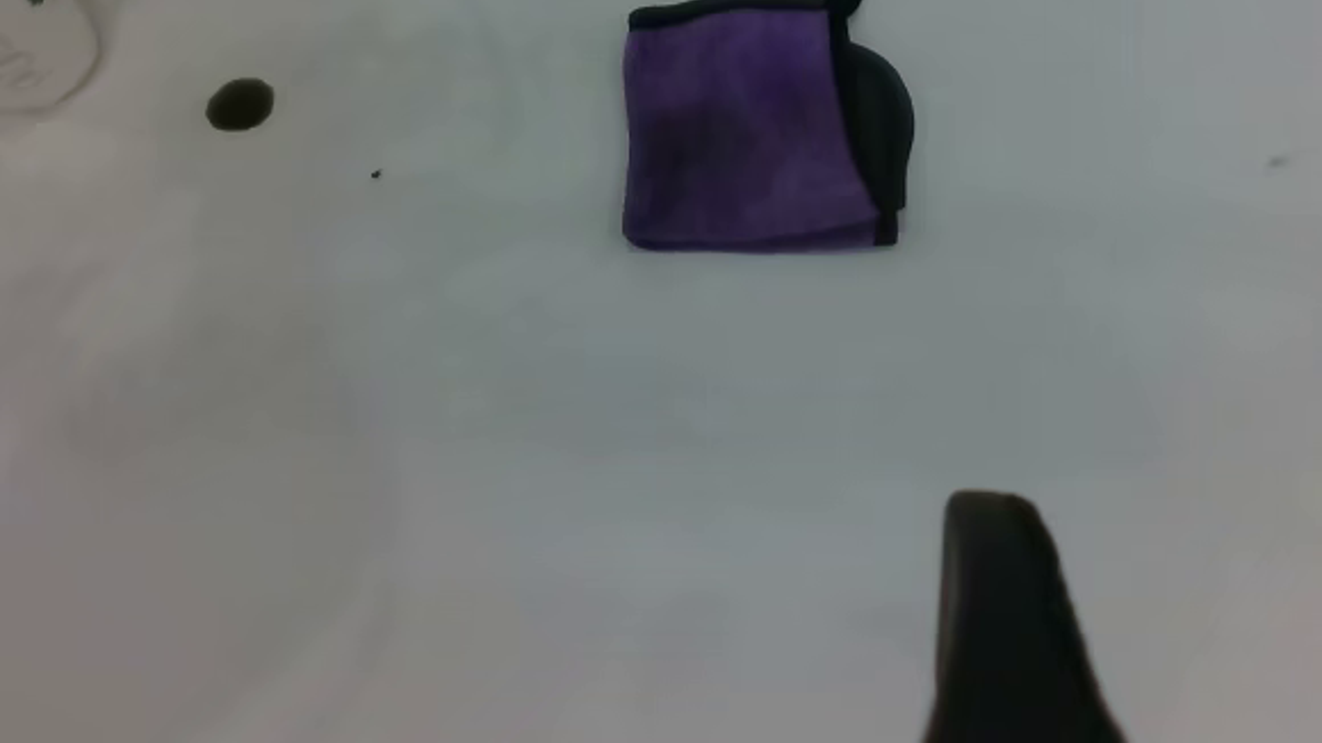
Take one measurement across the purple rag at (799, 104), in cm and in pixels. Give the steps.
Actual size ≈ 12.0 cm
Opposite edges: (627, 104), (910, 104)
Size in pixels = 910 − 627 = 283 px
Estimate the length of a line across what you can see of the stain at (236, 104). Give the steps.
Actual size ≈ 2.8 cm
Opposite edges: (208, 104), (272, 104)
Size in pixels = 272 − 208 = 64 px
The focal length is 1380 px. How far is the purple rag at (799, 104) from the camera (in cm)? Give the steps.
Depth = focal length × actual size ÷ size in pixels = 1380 × 12.0 ÷ 283 = 58.5 cm
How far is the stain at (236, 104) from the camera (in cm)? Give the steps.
Depth = focal length × actual size ÷ size in pixels = 1380 × 2.8 ÷ 64 = 60.4 cm
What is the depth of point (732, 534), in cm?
49.2
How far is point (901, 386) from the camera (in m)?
0.520
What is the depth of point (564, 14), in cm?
62.8
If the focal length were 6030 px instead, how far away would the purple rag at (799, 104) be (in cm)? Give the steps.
Depth = focal length × actual size ÷ size in pixels = 6030 × 12.0 ÷ 283 = 255.7 cm
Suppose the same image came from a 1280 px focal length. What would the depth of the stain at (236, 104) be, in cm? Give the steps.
Depth = focal length × actual size ÷ size in pixels = 1280 × 2.8 ÷ 64 = 56.0 cm
